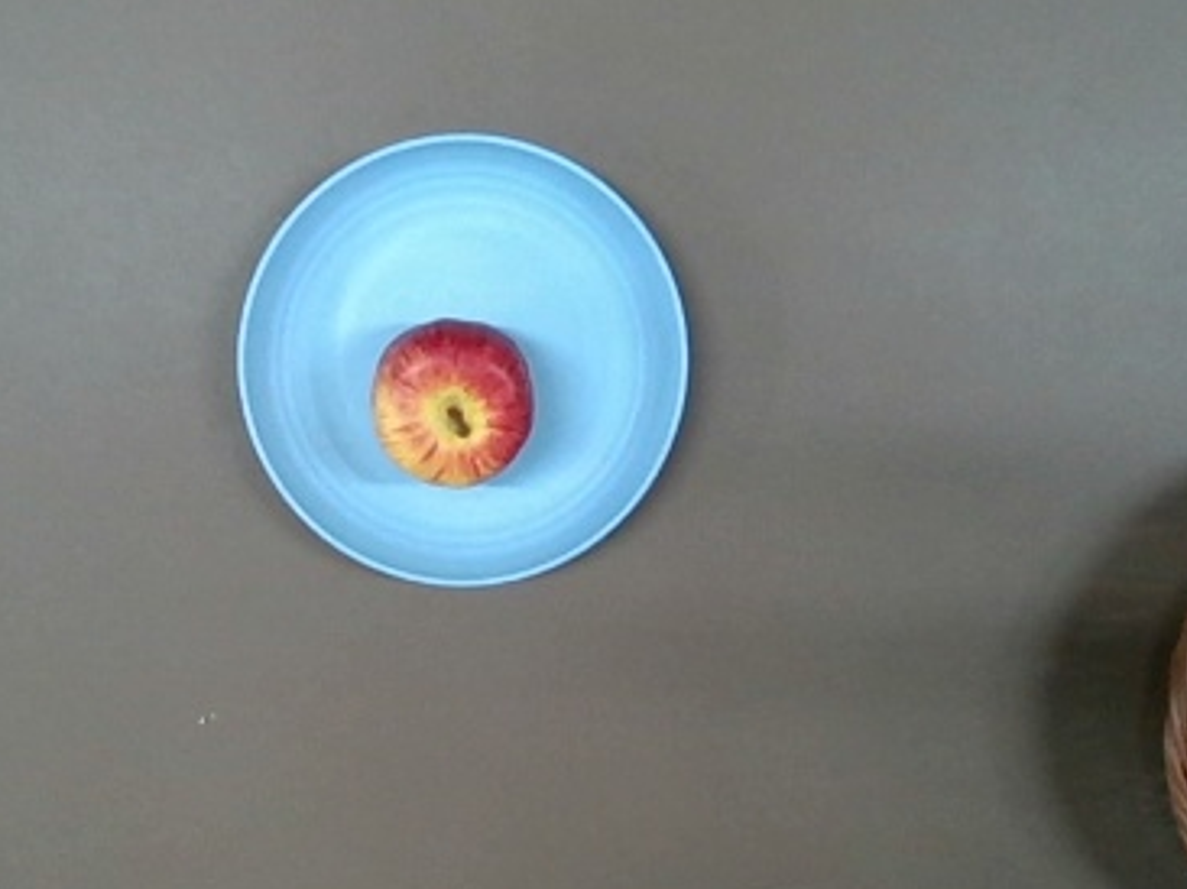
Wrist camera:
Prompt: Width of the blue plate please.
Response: 0.198 m.

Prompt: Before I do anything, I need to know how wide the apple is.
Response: 0.067 m.

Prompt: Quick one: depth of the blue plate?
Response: 0.564 m.

